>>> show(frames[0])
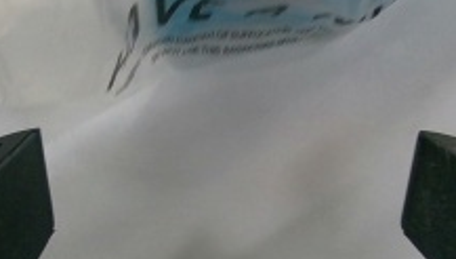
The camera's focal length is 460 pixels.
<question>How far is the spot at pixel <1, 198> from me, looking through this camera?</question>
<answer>3.1 in.</answer>
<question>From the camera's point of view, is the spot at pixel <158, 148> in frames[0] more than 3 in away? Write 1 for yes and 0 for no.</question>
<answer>1</answer>
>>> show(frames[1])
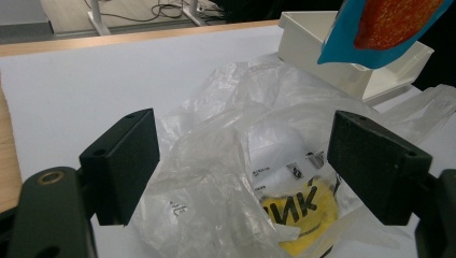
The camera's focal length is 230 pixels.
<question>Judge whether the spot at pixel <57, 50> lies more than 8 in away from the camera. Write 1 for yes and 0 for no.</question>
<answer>1</answer>
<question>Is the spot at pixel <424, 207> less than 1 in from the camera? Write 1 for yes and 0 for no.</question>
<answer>0</answer>
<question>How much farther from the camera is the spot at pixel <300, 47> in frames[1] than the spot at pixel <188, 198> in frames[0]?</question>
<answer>10.8 in.</answer>
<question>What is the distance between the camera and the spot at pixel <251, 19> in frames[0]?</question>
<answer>6.3 in.</answer>
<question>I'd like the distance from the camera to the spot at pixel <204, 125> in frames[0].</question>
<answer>6.4 in.</answer>
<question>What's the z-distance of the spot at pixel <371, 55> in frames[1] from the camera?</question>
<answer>9.5 in.</answer>
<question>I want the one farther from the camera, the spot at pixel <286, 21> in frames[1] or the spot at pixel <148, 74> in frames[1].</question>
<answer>The spot at pixel <286, 21> in frames[1].</answer>
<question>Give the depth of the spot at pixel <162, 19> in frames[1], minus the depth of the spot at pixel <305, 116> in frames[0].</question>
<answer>66.8 in.</answer>
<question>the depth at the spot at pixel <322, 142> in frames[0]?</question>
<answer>6.3 in.</answer>
